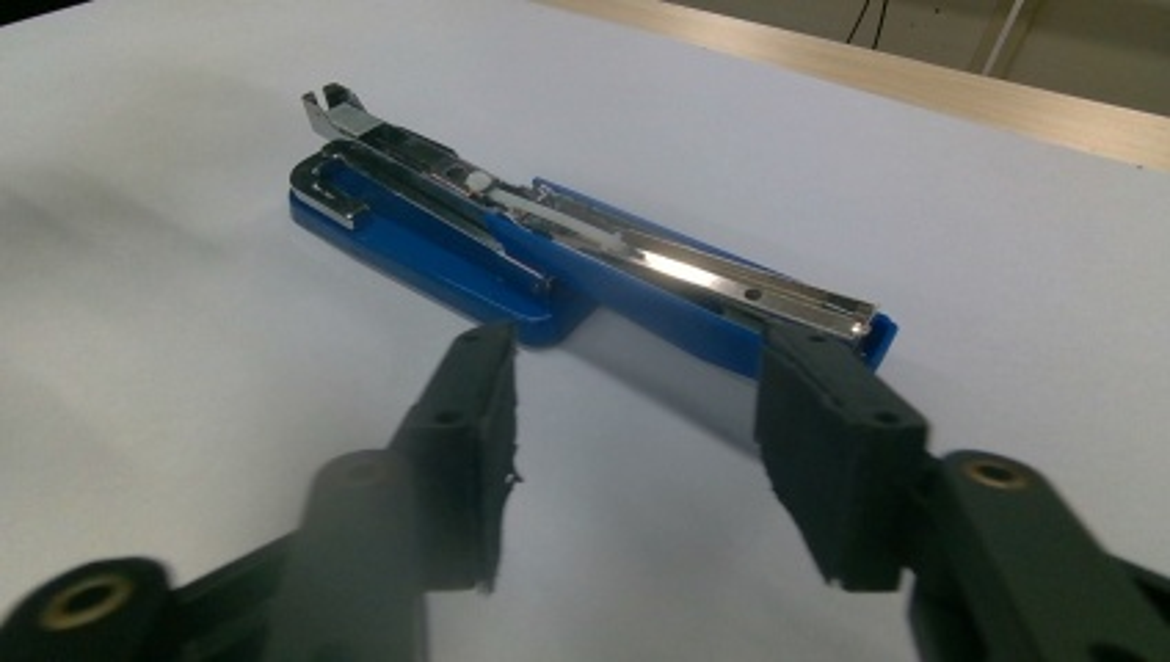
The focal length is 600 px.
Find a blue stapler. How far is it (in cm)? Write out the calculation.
Position in the image: (525, 255)
Edge pixels: (546, 344), (603, 206)
Apparent size = sqrt((603 - 546)^2 + (344 - 206)^2) = 149 px
Real size ≈ 4.4 cm
Distance from the camera = focal length * real size / apparent size = 600 * 4.4 / 149 = 17.7 cm
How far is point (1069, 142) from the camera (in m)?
0.289
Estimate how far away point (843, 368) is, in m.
0.081
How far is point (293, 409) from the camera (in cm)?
17.1
